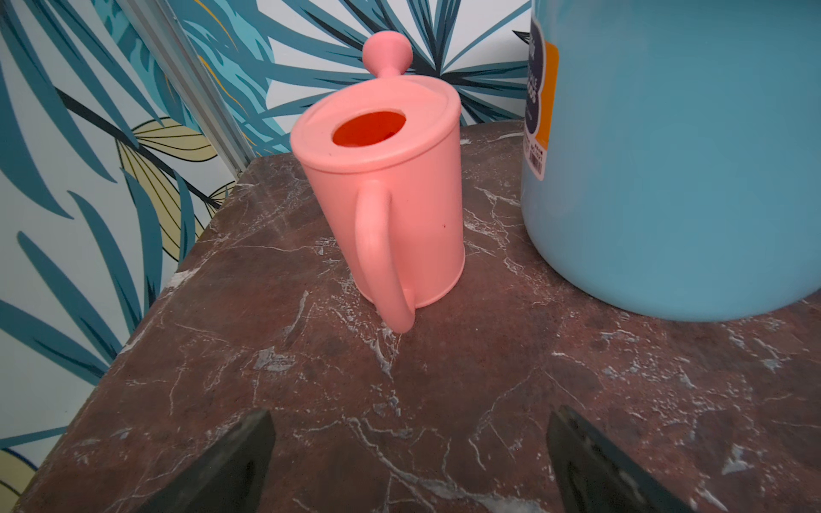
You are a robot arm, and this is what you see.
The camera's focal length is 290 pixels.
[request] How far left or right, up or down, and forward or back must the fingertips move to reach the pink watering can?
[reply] left: 1.2cm; up: 6.1cm; forward: 7.2cm
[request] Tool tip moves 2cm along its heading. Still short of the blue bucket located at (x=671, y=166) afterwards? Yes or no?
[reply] yes
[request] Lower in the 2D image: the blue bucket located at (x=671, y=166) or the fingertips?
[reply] the fingertips
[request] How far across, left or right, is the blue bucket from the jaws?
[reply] right: 9.8cm
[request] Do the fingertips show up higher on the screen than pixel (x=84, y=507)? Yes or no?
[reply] yes
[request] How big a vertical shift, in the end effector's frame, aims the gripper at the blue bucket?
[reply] up: 6.7cm
